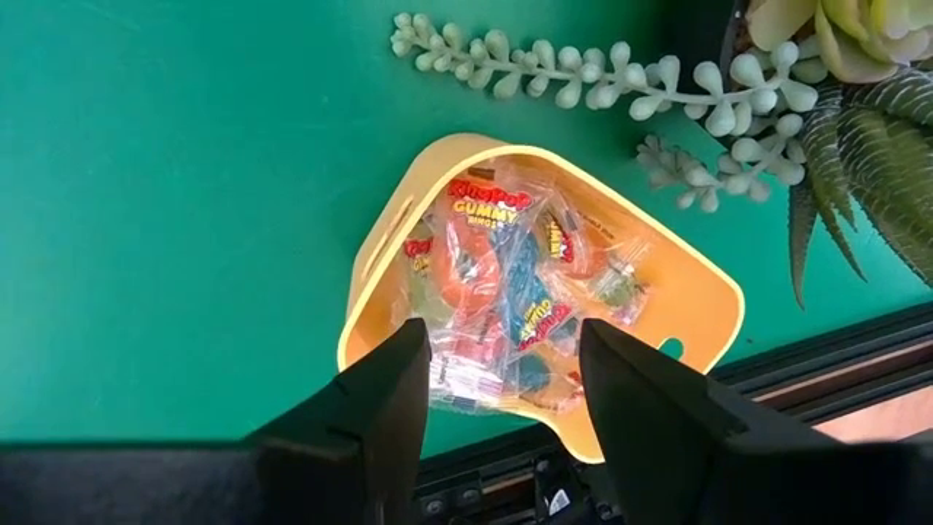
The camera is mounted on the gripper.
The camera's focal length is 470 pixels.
> Tell me how to nudge the arm so it's aiming right at the plant @ (872, 31).
Before approaching the plant @ (872, 31), the arm must first move 99 millimetres right and 69 millimetres up.
> How far should I advance the hand so its fingertips are level with the yellow basket @ (694, 308)?
Counting only the direction the gripper points, the yellow basket @ (694, 308) is ahead of the jaw tips by 90 millimetres.
> What's the approach distance from the fingertips to the plant @ (872, 31)?
Ignoring sideways offset, the plant @ (872, 31) is ahead of the fingertips along the gripper's pointing direction by 44 millimetres.
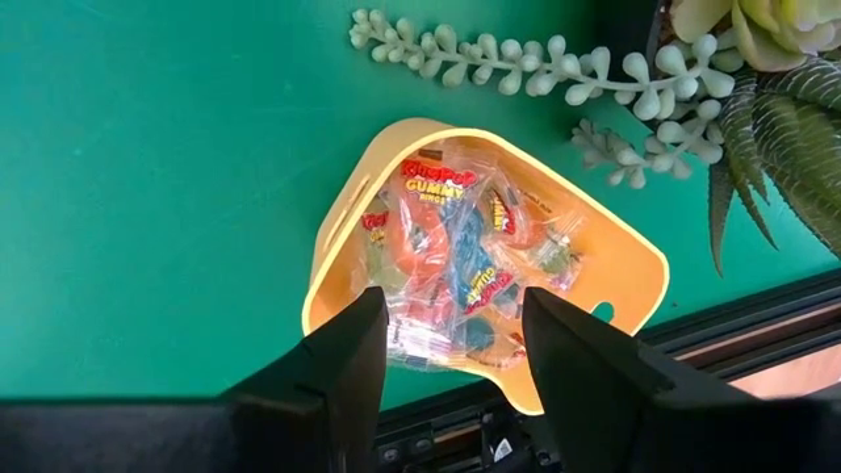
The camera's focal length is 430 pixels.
> Tell me how to nudge the arm so it's aiming right at the plant @ (786, 28).
Before approaching the plant @ (786, 28), the arm must first move 99 millimetres right and 69 millimetres up.
> How far should I advance the hand so its fingertips are level with the plant @ (786, 28)?
Counting only the direction the gripper points, the plant @ (786, 28) is ahead of the jaw tips by 44 millimetres.
> What's the approach distance from the fingertips to the yellow basket @ (623, 277)?
Ignoring sideways offset, the yellow basket @ (623, 277) is ahead of the fingertips along the gripper's pointing direction by 91 millimetres.
